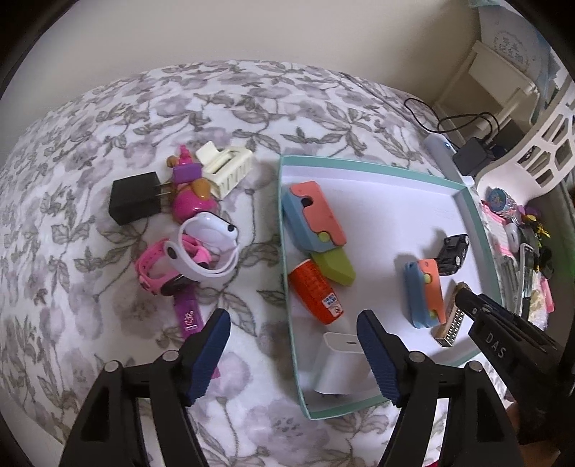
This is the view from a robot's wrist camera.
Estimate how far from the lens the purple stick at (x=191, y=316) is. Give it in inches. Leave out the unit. 6.2
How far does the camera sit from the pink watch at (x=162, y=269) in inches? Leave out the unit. 6.8
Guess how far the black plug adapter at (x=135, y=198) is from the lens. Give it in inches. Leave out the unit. 6.4
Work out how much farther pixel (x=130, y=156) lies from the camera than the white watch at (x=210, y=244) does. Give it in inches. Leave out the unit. 1.1
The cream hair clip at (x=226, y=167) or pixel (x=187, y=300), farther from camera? cream hair clip at (x=226, y=167)
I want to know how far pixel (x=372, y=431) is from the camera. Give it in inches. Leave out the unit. 5.9
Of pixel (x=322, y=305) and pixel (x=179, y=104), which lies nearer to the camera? pixel (x=322, y=305)
